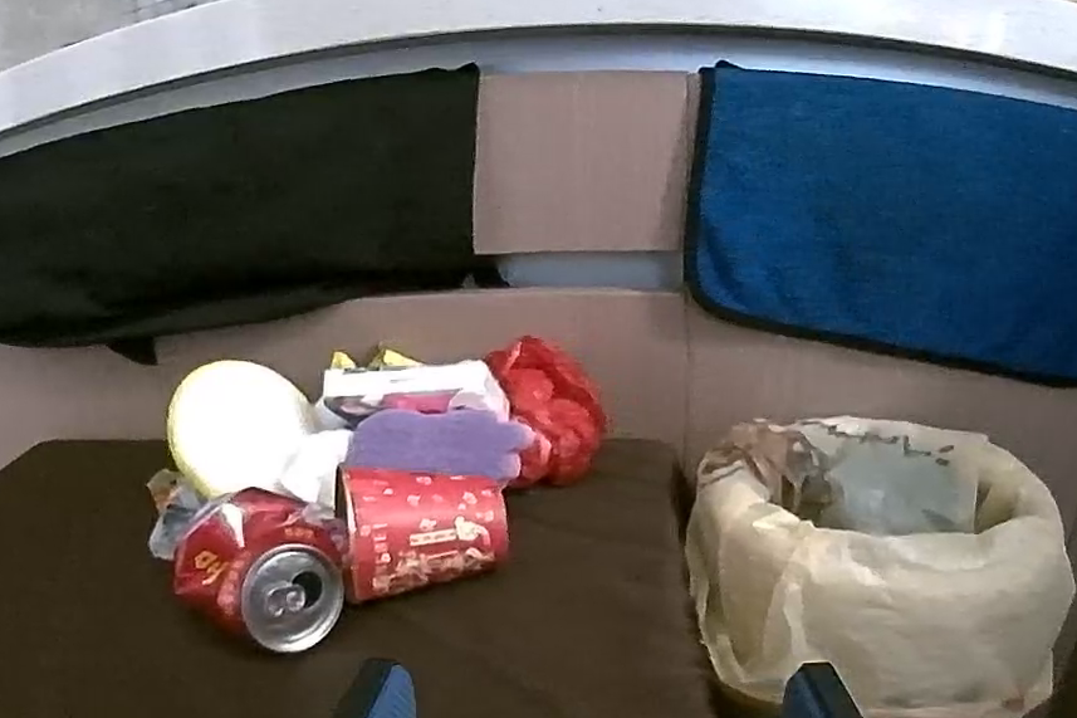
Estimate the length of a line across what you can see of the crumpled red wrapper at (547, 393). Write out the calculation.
True span ~ 10.3 cm
Edge pixels: (534, 336), (568, 484)
Apparent span = sqrt((568 - 534)**2 + (484 - 336)**2) = 152 px
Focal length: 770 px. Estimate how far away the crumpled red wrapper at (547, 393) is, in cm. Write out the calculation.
Distance from the camera = focal length * true span / apparent span = 770 * 10.3 / 152 = 52.2 cm
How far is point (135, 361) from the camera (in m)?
0.57
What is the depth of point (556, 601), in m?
0.39
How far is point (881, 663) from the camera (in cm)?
36.4
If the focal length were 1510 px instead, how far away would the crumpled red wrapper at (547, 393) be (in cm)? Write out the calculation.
Distance from the camera = focal length * true span / apparent span = 1510 * 10.3 / 152 = 102.3 cm
